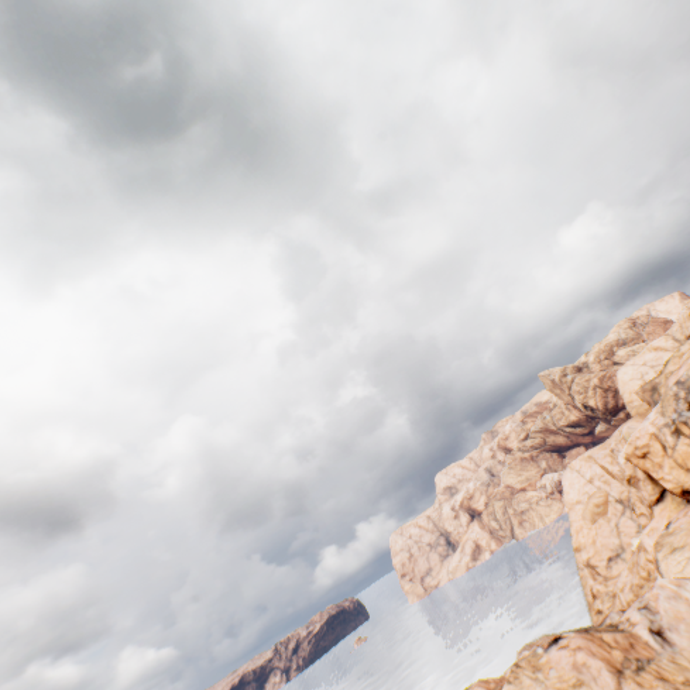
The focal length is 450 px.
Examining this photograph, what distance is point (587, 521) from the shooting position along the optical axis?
2942 inches

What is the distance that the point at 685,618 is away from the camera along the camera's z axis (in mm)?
24007

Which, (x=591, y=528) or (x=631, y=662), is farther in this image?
(x=591, y=528)

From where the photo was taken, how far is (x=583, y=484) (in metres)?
77.1

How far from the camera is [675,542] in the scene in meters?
31.2

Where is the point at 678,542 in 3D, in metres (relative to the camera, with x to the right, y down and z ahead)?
(23.35, 13.74, 30.92)

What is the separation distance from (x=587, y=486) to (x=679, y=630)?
5883cm

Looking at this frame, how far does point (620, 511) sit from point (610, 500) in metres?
2.24

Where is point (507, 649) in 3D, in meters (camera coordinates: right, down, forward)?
(28.75, 53.25, 79.42)

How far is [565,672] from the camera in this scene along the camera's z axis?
22.4 meters

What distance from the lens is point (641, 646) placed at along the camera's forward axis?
2294cm

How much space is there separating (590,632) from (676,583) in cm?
687

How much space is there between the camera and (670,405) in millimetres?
51818

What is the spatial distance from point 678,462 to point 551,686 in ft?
133

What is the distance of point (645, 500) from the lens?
190 ft

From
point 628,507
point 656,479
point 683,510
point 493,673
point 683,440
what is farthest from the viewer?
point 493,673

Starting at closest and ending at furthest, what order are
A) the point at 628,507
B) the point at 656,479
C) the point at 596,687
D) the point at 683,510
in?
the point at 596,687 < the point at 683,510 < the point at 656,479 < the point at 628,507

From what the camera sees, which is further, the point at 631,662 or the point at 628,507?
the point at 628,507

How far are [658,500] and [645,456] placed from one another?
19.8 ft

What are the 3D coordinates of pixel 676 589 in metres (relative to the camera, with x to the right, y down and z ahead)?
(19.40, 14.18, 25.87)

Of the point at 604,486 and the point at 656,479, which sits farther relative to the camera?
the point at 604,486

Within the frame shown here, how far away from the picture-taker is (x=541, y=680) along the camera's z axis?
2270 cm

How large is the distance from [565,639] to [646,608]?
516 cm
